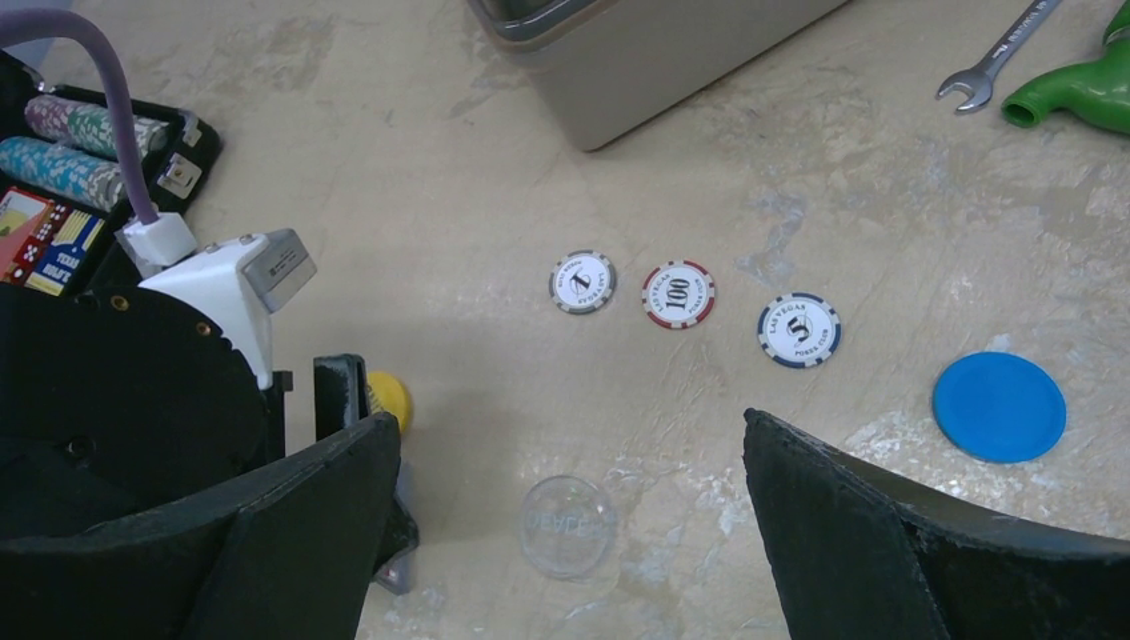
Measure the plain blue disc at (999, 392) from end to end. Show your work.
Physical span ≈ 4.9 cm
Endpoints: (999, 354), (999, 462)
Span in pixels = 462 - 354 = 108 px
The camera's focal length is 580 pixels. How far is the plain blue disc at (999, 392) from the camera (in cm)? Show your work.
Distance = focal length · physical span / span in pixels = 580 · 4.9 / 108 = 26.3 cm
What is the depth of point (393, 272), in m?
0.385
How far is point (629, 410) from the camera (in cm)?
30.9
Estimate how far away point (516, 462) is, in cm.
31.8
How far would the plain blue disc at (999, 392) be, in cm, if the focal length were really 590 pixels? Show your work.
Distance = focal length · physical span / span in pixels = 590 · 4.9 / 108 = 26.8 cm
